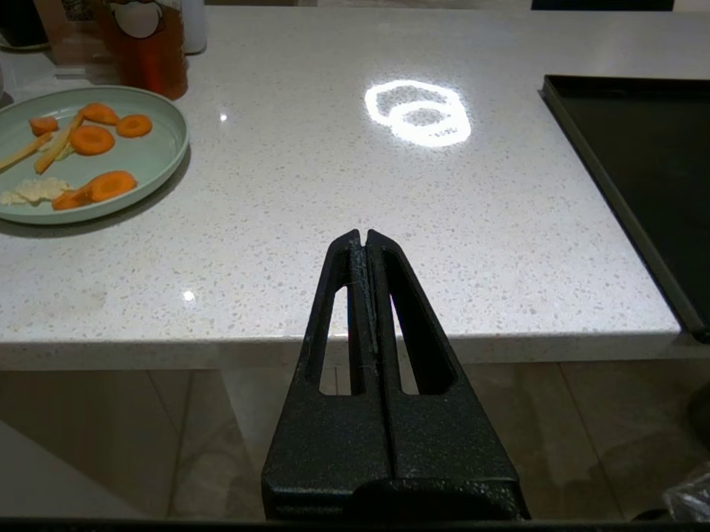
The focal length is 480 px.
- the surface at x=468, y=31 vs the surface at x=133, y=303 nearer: the surface at x=133, y=303
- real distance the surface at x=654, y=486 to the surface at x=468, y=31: 43.0 in
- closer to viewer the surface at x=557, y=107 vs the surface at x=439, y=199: the surface at x=439, y=199
